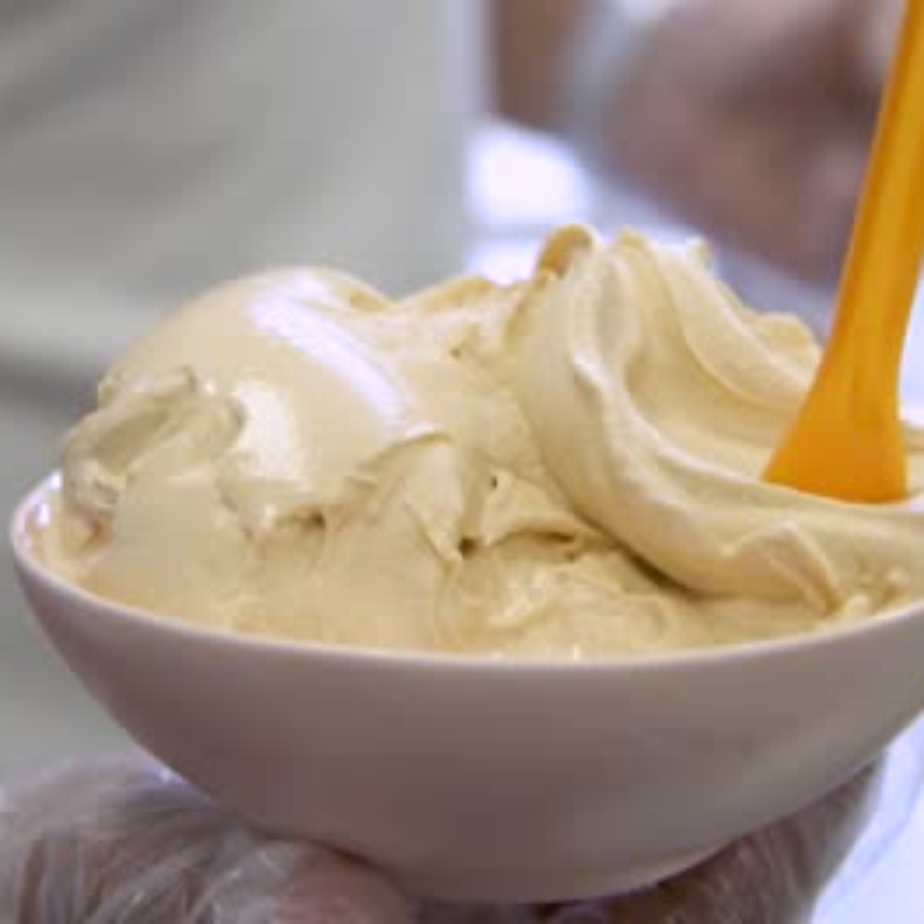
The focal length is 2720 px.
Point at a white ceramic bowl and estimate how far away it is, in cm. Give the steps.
Pixel: (509, 736)
Endpoints: (82, 680), (887, 743)
Size in the image = √((887 - 82)² + (743 - 680)²) = 807 px
Real size ≈ 11.9 cm
Depth = focal length · real size / size in the image = 2720 · 11.9 / 807 = 40.1 cm
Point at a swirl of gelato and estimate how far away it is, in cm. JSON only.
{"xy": [498, 467], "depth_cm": 43.7}
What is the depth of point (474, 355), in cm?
45.4
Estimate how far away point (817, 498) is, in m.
0.425
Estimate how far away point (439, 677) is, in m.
0.386
